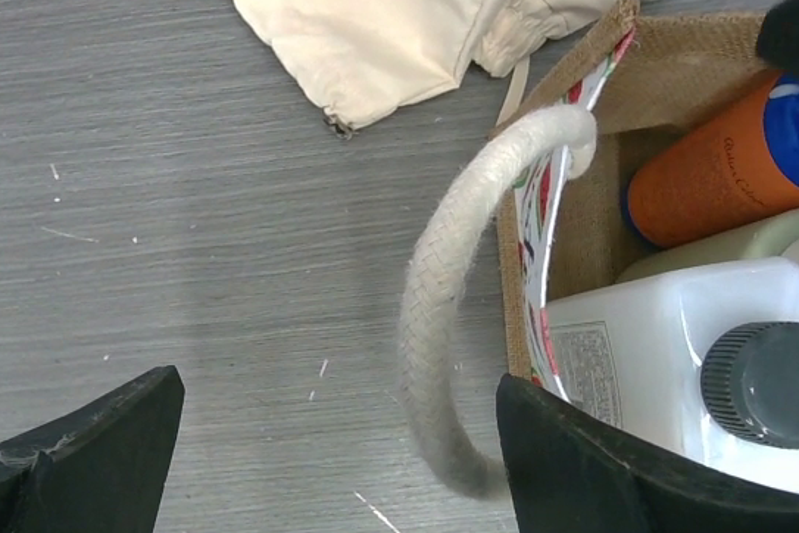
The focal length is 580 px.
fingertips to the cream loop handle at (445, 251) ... 5.0 centimeters.
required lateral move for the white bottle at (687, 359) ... Right.
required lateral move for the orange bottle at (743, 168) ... Right.
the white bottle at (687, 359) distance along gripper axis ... 2.0 centimeters.
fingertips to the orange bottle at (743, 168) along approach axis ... 10.8 centimeters.
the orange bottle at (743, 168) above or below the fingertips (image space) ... Above.
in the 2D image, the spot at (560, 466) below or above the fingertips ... Below.
